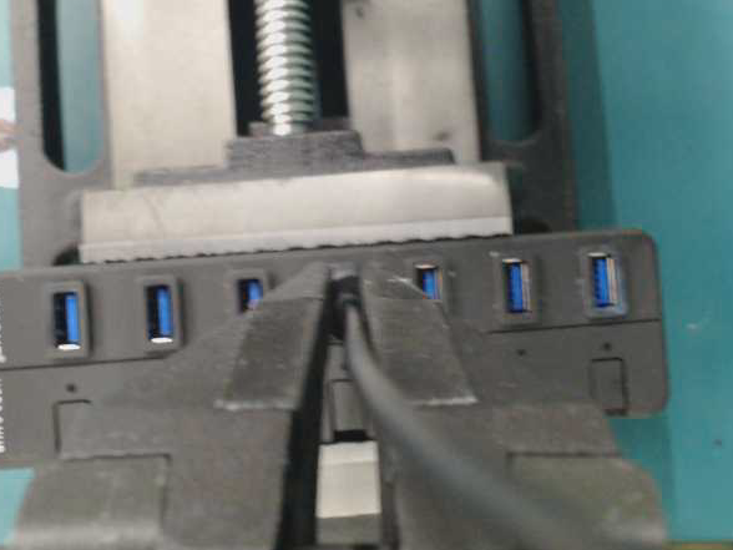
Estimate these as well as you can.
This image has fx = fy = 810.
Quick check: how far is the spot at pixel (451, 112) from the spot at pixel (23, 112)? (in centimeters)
11.9 centimeters
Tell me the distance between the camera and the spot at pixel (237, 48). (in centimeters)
21.4 centimeters
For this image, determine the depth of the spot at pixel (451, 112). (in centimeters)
21.6 centimeters
